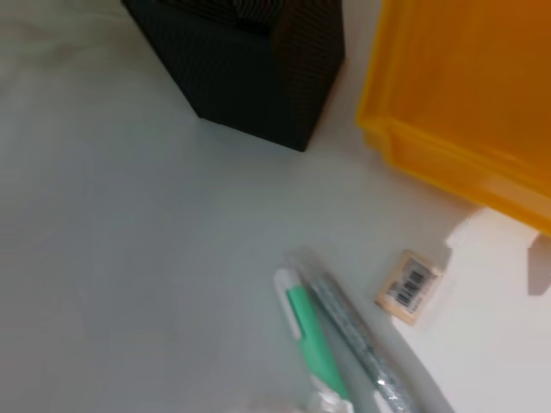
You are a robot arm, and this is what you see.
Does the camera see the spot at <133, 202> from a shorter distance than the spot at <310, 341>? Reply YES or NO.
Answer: NO.
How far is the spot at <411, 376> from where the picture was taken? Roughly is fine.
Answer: 26 centimetres.
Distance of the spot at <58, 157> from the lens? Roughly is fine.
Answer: 33 centimetres.
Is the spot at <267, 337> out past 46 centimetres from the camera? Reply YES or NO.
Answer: NO.
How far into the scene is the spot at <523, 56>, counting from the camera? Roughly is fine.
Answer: 30 centimetres.
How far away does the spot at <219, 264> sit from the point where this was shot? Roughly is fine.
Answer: 29 centimetres.
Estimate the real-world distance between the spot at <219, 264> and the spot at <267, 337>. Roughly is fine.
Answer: 5 centimetres.
